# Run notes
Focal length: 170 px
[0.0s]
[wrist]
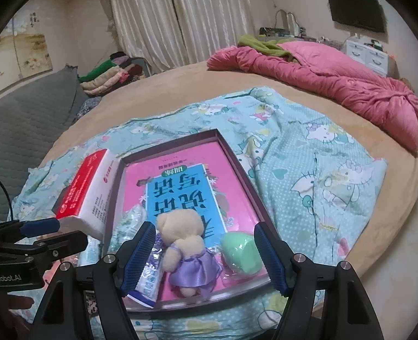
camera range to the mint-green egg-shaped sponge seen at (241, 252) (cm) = 15.1
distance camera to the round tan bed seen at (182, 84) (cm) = 85.0
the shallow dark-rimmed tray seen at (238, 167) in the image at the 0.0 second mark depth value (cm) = 26.9
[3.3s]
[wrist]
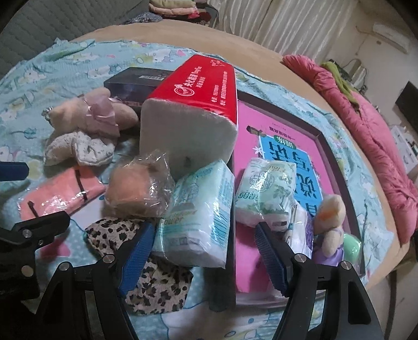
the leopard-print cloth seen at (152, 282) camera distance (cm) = 9.3
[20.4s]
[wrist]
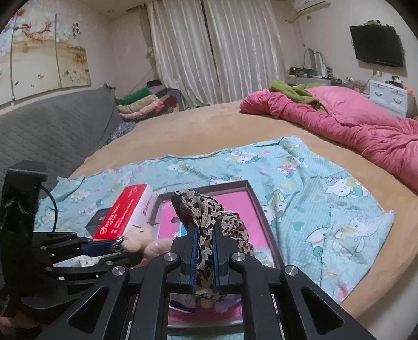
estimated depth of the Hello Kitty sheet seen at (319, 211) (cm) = 29.4
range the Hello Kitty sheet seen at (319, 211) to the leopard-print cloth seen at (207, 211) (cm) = 29.5
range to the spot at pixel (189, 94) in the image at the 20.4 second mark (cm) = 265.6
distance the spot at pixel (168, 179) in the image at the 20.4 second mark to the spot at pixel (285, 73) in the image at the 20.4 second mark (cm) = 317.5
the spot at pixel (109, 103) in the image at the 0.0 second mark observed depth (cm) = 101.3
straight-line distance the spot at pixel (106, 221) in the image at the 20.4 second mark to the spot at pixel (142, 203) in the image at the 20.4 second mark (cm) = 8.7
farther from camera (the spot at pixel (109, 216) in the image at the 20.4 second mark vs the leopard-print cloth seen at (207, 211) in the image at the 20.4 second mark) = spot at pixel (109, 216) in the image at the 20.4 second mark
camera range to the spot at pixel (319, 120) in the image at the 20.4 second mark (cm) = 61.8
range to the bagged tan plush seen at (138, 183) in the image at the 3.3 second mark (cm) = 11.3
